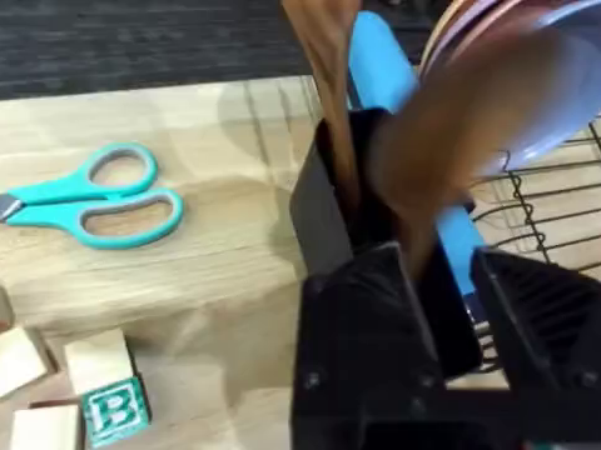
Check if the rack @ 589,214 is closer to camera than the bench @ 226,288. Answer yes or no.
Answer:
No.
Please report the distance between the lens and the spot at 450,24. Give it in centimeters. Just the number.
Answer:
36.0
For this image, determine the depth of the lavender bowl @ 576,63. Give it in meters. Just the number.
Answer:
0.372
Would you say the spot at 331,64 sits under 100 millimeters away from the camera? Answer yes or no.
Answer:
No.
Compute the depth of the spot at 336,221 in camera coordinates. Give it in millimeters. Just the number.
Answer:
264
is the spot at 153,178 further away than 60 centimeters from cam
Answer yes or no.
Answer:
No.
